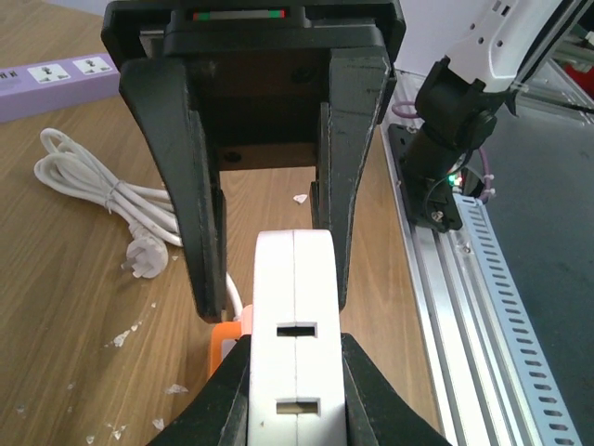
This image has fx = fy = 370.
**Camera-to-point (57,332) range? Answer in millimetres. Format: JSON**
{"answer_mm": 270}

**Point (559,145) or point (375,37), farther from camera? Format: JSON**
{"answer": "point (559,145)"}

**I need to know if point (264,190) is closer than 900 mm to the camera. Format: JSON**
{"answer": true}

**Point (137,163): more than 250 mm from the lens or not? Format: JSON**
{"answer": true}

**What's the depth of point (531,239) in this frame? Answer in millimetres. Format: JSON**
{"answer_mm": 470}

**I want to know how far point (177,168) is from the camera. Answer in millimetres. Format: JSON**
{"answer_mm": 106}

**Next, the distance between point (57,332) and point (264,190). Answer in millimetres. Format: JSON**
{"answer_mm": 238}

